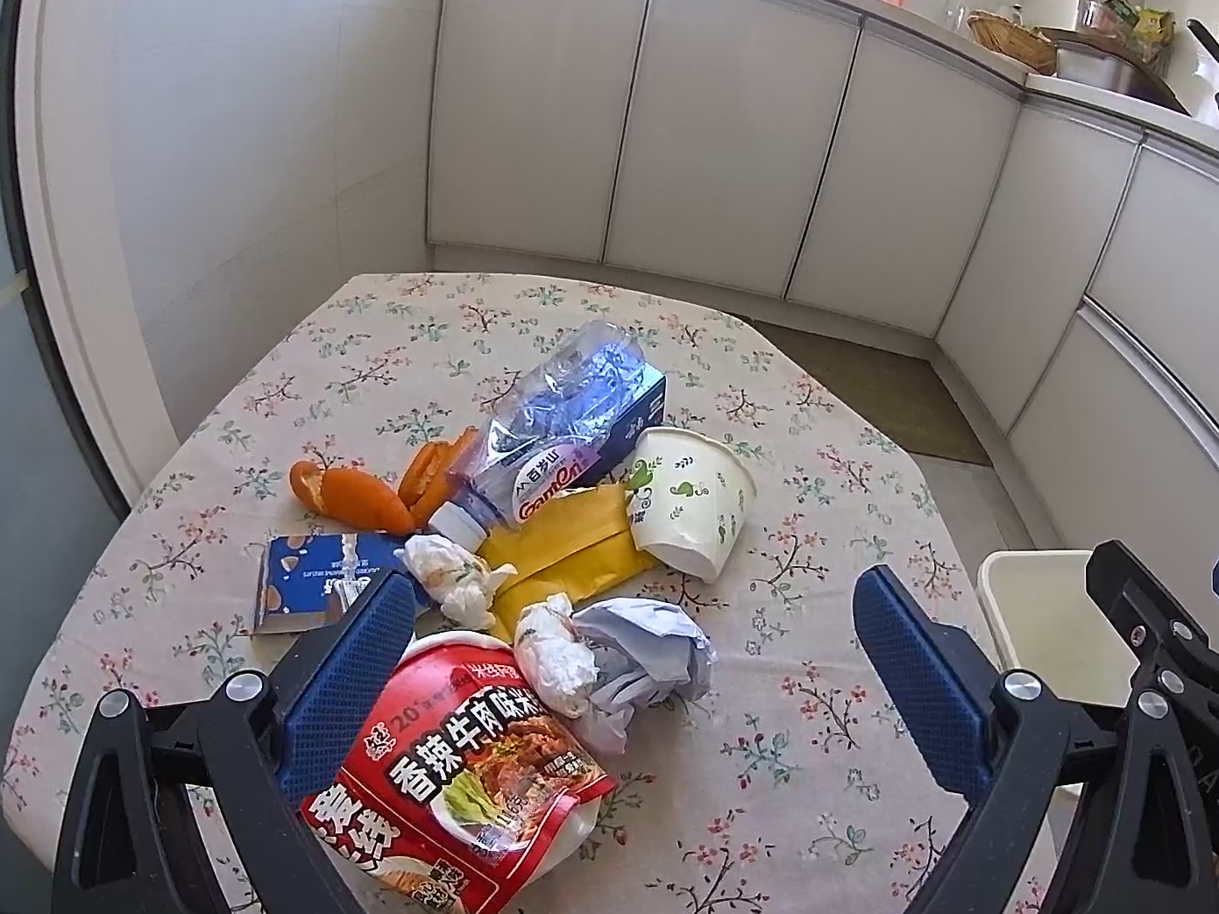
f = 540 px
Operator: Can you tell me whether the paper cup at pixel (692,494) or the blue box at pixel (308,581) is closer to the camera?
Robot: That would be the blue box.
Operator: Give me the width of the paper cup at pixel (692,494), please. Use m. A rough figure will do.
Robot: 0.08 m wide.
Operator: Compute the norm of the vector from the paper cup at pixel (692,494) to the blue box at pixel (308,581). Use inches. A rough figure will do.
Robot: I'd say 9 in.
